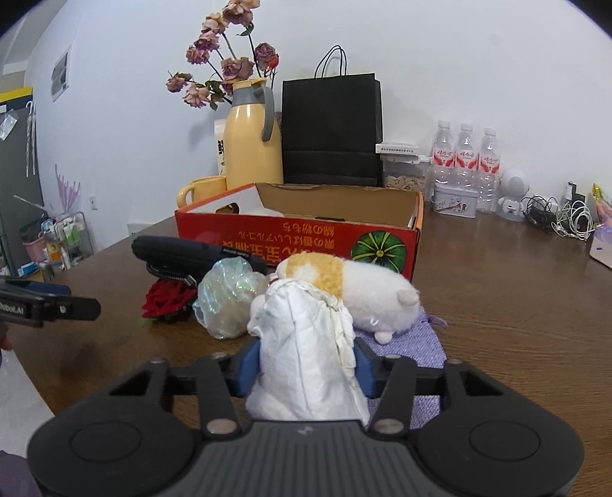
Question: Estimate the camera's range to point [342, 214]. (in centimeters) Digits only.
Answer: 52.1

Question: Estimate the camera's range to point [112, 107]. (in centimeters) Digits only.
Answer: 97.3

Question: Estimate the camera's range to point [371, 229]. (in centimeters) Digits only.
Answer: 28.0

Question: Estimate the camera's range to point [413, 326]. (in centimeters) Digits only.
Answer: 23.1

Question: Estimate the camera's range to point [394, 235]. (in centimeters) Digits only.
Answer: 27.4

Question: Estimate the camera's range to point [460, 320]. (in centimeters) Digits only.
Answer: 24.7

